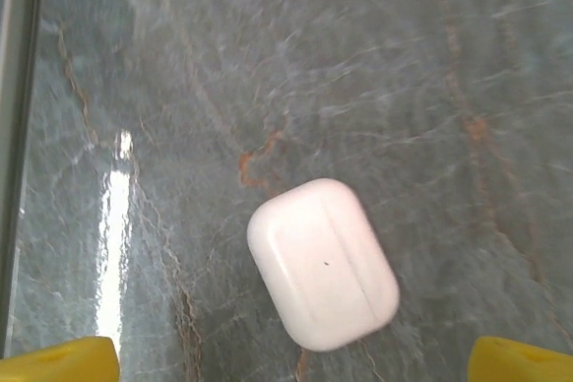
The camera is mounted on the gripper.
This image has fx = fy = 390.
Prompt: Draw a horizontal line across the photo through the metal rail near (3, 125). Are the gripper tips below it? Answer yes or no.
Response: Yes

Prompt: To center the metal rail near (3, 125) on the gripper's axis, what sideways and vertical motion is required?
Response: Left 117 mm, up 36 mm

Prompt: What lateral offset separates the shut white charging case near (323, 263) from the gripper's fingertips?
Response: Right 11 mm

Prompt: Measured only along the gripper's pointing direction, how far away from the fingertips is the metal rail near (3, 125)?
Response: Roughly 84 mm

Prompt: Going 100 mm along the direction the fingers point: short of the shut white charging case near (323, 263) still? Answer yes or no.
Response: No

